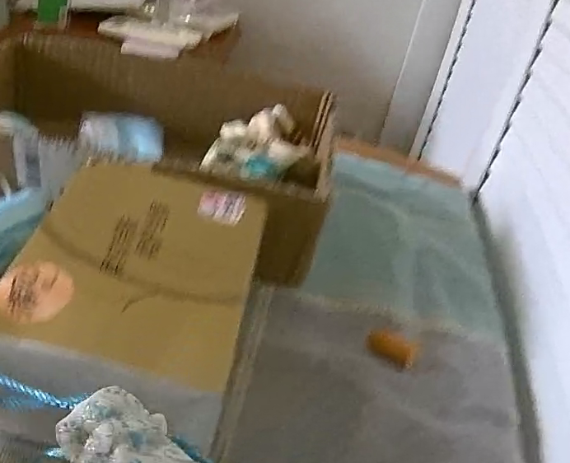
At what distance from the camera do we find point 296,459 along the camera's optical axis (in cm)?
24.7

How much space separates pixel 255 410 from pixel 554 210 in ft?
0.829

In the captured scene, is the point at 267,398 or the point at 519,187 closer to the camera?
the point at 267,398

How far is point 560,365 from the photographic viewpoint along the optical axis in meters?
0.321

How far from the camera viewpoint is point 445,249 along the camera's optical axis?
420 millimetres

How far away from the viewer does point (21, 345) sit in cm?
19.4

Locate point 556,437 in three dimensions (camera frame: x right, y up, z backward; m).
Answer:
(0.152, -0.100, -0.298)

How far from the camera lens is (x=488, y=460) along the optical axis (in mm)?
272

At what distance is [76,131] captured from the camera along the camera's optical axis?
1.386 feet

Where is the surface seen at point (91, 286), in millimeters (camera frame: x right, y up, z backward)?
(-72, -20, -221)

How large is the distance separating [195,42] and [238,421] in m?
0.622

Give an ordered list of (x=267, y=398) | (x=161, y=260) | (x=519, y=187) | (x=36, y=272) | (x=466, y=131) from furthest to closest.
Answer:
(x=466, y=131) > (x=519, y=187) > (x=267, y=398) > (x=161, y=260) > (x=36, y=272)

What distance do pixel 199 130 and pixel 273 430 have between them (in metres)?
0.241

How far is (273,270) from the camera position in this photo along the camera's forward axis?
1.107 ft

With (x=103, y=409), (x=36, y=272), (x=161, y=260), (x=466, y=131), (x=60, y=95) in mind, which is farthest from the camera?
(x=466, y=131)

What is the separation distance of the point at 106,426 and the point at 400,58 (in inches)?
38.31

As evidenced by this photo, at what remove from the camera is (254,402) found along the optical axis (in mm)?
268

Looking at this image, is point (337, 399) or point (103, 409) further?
point (337, 399)

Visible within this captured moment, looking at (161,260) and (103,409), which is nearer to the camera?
(103,409)

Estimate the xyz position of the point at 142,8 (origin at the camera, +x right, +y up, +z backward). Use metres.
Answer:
(-0.193, 0.340, -0.863)

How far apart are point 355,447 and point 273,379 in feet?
0.167

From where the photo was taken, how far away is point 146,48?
0.774 m

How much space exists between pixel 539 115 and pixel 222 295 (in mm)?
333
